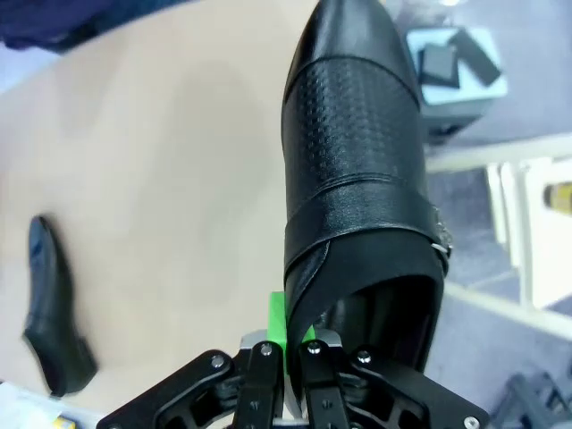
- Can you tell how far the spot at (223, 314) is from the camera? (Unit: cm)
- I'd say 38.2 cm.
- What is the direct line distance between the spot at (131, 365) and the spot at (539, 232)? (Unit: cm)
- Just about 77.4 cm.
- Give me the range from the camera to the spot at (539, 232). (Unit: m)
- 0.517 m, roughly.
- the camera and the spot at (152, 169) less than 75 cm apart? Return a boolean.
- true
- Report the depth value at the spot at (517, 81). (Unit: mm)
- That's 1046 mm.
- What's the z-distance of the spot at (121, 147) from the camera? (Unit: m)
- The spot at (121, 147) sits about 0.358 m away.
